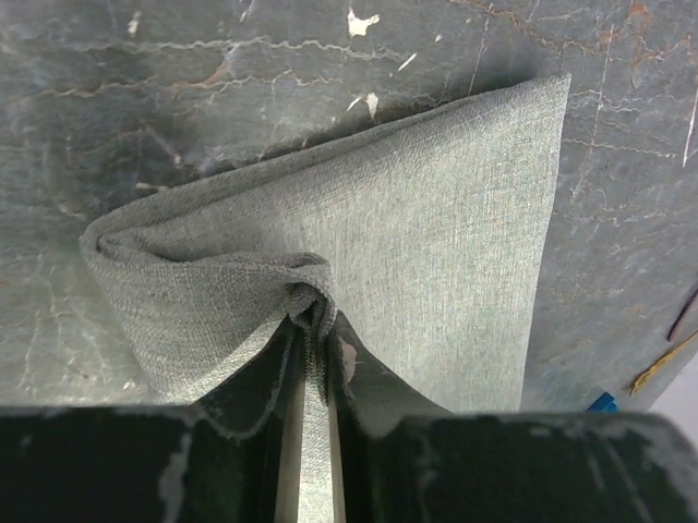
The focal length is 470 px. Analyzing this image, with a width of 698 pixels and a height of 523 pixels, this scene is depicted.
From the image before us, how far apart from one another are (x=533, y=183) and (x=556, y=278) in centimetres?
10.6

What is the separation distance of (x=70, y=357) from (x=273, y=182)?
0.086 metres

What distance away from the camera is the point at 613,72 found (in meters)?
0.214

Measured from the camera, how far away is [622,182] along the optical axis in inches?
10.54

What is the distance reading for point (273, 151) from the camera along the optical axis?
14.6 centimetres

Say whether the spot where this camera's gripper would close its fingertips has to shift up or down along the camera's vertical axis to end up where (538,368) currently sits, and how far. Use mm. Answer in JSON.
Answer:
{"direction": "down", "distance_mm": 58}

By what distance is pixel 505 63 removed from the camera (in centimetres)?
17.8

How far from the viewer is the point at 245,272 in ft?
0.442

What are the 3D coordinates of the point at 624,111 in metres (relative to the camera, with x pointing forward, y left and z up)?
(0.234, -0.132, 0.072)

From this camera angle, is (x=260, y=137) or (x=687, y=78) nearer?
(x=260, y=137)

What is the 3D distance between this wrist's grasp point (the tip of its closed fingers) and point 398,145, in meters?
0.066

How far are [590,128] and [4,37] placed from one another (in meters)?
0.228

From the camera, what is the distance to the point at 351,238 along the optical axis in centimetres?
17.3

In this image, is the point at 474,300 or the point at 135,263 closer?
the point at 135,263

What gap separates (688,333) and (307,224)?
51.2 cm

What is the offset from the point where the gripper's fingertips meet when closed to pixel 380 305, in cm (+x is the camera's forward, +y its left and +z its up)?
(5.5, -2.4, 0.0)

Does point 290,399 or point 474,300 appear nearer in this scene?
point 290,399

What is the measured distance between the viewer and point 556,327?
1.066 ft

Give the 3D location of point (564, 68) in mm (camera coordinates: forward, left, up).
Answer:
(195, -87, 78)

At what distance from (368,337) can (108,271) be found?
0.115m

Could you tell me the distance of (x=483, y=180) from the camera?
18.9 cm

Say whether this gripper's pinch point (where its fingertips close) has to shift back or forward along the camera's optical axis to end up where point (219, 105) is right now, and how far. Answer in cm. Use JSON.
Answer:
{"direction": "back", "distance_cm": 1.9}

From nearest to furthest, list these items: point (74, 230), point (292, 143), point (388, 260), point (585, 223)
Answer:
1. point (74, 230)
2. point (292, 143)
3. point (388, 260)
4. point (585, 223)

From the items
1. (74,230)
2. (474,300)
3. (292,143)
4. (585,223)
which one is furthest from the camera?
(585,223)

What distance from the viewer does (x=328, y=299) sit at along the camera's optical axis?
5.34 inches

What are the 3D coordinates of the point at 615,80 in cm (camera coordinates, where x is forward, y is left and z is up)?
(21.7, -11.9, 8.1)

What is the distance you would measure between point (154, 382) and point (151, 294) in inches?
1.54
